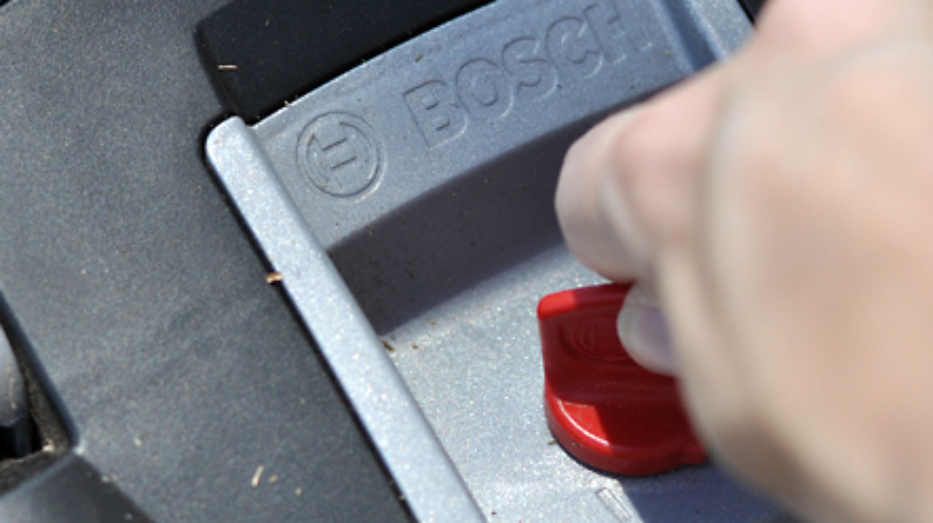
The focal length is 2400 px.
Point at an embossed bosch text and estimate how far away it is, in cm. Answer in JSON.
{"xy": [528, 68], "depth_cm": 46.9}
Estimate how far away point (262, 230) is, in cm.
43.6
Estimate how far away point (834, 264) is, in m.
0.319
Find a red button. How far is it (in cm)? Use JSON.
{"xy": [608, 389], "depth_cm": 44.6}
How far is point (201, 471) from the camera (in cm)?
41.8
